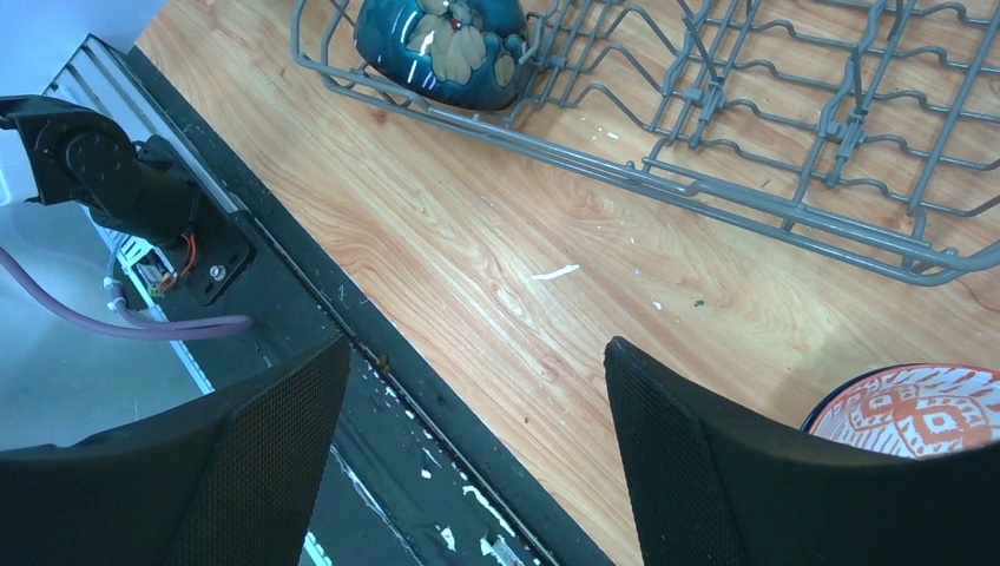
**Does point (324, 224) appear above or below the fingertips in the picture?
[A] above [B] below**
[A]

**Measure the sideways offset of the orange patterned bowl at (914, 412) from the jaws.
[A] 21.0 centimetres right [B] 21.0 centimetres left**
[A]

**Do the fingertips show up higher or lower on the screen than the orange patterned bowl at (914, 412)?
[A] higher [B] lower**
[A]

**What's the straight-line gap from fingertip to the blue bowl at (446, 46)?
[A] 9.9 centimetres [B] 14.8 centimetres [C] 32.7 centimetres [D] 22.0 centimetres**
[D]

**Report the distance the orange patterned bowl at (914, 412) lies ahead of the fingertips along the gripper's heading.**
2.9 centimetres

